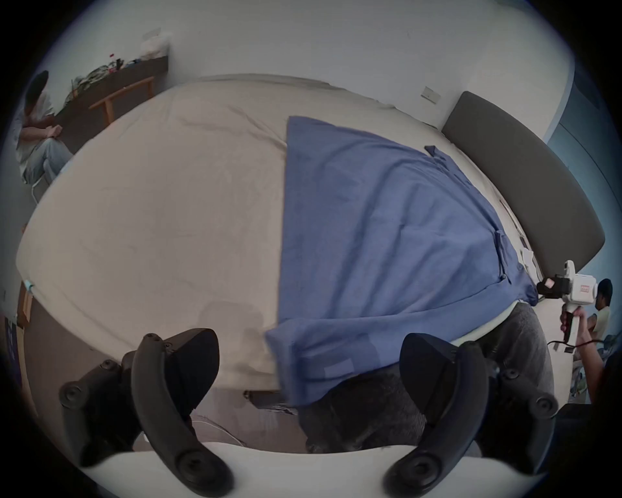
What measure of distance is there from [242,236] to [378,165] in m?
0.298

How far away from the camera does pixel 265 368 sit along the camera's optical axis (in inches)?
5.07

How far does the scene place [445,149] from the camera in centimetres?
72.0

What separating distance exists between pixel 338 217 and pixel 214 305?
6.82 inches

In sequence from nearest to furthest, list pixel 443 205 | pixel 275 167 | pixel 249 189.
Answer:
pixel 249 189
pixel 275 167
pixel 443 205

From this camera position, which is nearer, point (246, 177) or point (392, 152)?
point (246, 177)

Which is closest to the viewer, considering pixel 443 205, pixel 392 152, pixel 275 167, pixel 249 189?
pixel 249 189

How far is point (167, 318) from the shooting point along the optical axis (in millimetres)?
126

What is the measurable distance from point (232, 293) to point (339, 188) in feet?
0.671

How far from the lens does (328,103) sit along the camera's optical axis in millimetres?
571

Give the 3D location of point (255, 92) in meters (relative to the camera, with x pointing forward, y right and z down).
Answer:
(0.522, -0.214, -0.604)

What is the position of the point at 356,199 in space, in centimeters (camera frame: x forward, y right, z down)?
(25.6, 6.6, -7.3)

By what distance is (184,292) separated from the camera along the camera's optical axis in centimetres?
14.4

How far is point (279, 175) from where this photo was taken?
252 millimetres

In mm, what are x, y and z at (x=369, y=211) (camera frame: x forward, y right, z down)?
(249, 82, -54)

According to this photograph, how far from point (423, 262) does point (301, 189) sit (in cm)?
19.4

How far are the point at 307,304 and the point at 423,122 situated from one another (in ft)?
5.465

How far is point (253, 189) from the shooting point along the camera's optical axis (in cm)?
22.6

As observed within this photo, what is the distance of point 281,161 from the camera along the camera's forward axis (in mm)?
272

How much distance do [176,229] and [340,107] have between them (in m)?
0.717

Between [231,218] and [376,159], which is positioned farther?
[376,159]

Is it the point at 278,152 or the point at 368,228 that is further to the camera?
the point at 278,152

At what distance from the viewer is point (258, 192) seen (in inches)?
8.86
